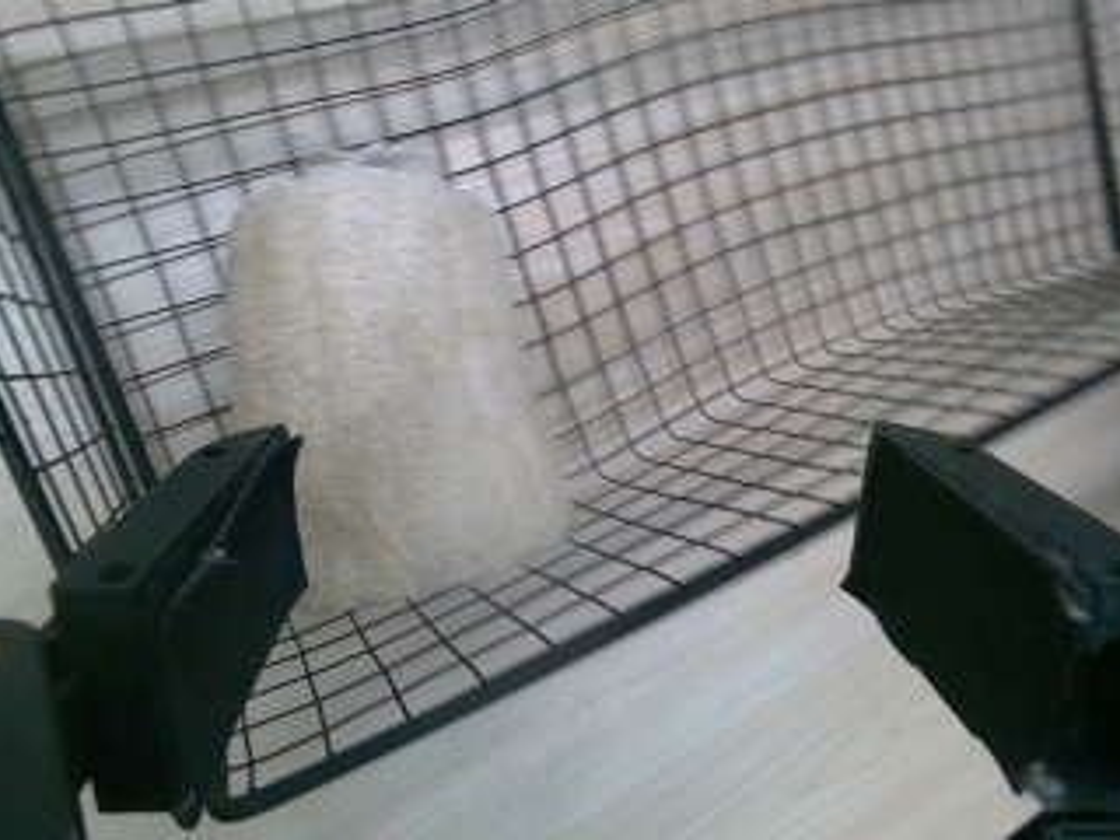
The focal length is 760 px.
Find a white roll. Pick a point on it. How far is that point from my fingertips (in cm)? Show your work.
Where the fingertips would meet: pixel (569, 470), depth ≈ 11.4 cm
White roll: pixel (376, 358), depth ≈ 13.3 cm
Ahead = object depth − fingertip depth = 13.3 − 11.4 = 1.9 cm
Right of the fingertips ≈ -3.2 cm
Down from the fingertips ≈ -1.8 cm
Distance = √(ahead² + right² + down²) = √(1.9² + (-3.2)² + (-1.8)²) = 4.1 cm
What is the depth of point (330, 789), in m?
0.200
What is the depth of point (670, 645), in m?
0.235
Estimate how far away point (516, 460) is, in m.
0.141
